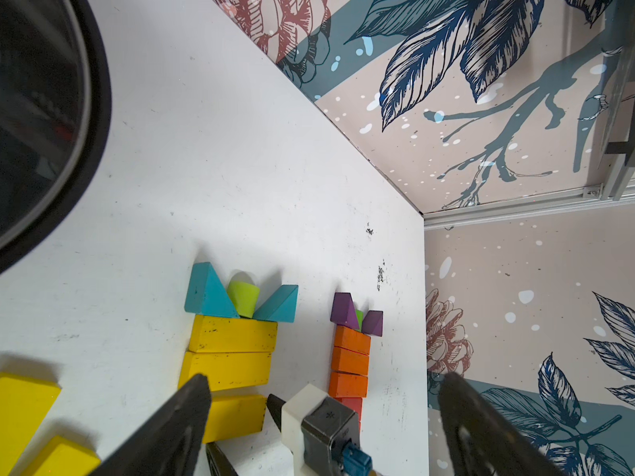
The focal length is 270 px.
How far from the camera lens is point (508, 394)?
0.629 metres

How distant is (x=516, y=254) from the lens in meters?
0.697

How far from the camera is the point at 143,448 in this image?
0.065 meters

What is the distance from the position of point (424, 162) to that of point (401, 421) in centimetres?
53.0

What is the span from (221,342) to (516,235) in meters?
0.782

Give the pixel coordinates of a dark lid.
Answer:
[6,144]

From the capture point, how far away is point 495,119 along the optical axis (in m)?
0.477

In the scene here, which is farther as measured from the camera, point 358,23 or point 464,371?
point 464,371

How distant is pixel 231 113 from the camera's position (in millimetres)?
304

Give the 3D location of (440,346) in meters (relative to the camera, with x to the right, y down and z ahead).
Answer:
(0.349, 0.288, 0.758)

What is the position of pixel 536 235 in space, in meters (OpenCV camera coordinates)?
(0.570, -0.007, 0.683)

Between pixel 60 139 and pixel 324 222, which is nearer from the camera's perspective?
pixel 60 139

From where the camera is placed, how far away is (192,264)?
252 millimetres

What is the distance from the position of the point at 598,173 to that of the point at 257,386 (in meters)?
0.797

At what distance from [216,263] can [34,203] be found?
7.30 inches

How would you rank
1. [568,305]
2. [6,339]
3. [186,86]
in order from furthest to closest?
[568,305], [186,86], [6,339]

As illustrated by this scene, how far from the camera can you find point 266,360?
289mm

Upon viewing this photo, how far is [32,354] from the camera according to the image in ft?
0.560
